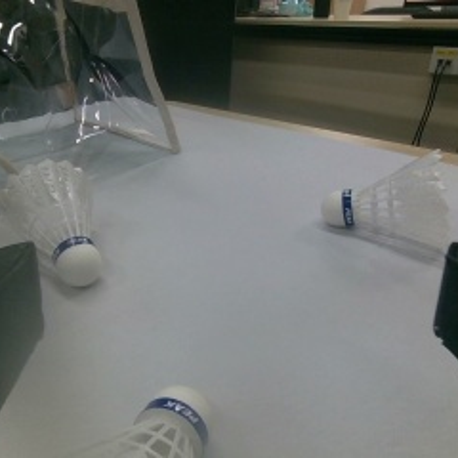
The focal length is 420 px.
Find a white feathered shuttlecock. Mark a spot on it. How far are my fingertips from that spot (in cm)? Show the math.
Where the fingertips would meet: pixel (232, 252), depth ~ 11.2 cm
White feathered shuttlecock: pixel (397, 208), depth ~ 26.0 cm
Ahead = object depth - fingertip depth = 26.0 - 11.2 = 14.8 cm
Right of the fingertips ~ 11.5 cm
Down from the fingertips ~ -1.9 cm
Distance = sqrt(ahead**2 + right**2 + down**2) = sqrt(14.8**2 + 11.5**2 + (-1.9)**2) = 18.8 cm
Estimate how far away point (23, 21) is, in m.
0.367
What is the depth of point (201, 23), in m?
1.195
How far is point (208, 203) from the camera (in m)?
0.339
